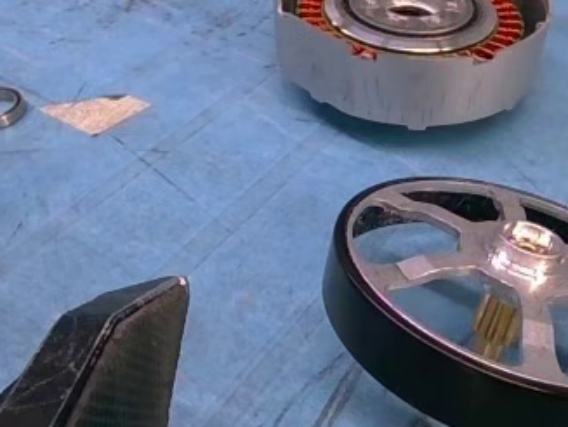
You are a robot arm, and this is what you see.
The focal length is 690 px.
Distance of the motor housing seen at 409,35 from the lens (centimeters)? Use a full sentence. The distance from the camera to the motor housing seen at 409,35 is 22.3 centimeters.
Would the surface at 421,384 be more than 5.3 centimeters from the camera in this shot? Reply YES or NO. YES
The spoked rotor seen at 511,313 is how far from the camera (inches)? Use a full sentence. The distance between the lens and the spoked rotor seen at 511,313 is 5.5 inches.
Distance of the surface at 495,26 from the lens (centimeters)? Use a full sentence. The surface at 495,26 has a depth from the camera of 23.0 centimeters.
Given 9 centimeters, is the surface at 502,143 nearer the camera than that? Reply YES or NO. NO
